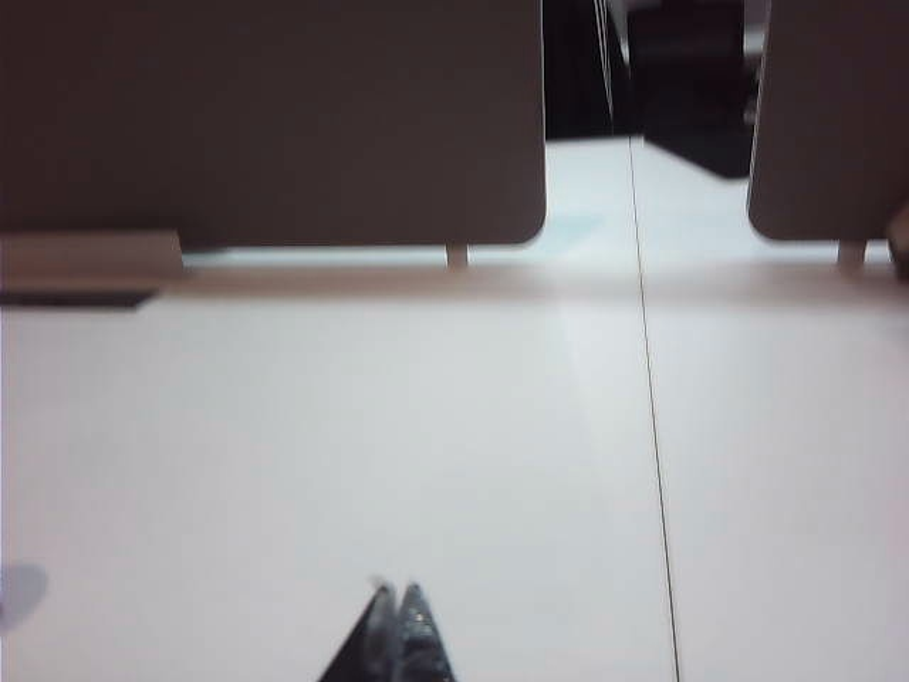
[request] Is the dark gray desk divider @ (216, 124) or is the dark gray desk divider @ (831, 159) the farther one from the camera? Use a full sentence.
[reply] Comparing the dark gray desk divider @ (831, 159) and the dark gray desk divider @ (216, 124), the more distant object is the dark gray desk divider @ (216, 124).
